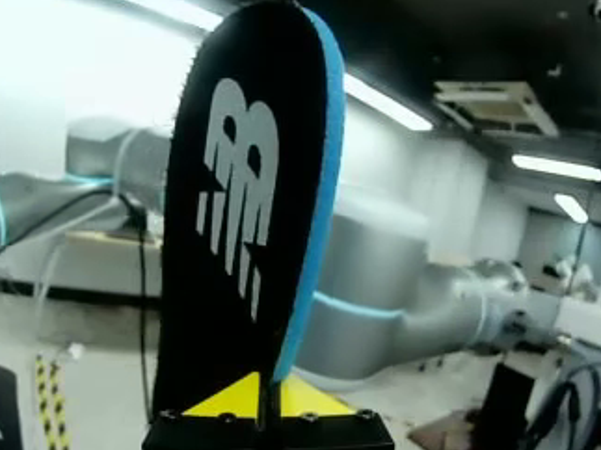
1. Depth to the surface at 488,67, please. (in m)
3.383m
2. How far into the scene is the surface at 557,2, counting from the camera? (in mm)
2226mm
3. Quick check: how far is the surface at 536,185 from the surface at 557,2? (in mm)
3947mm
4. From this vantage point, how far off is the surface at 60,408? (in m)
1.576m
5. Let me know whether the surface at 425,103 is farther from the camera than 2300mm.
yes
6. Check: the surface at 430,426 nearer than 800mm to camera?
no
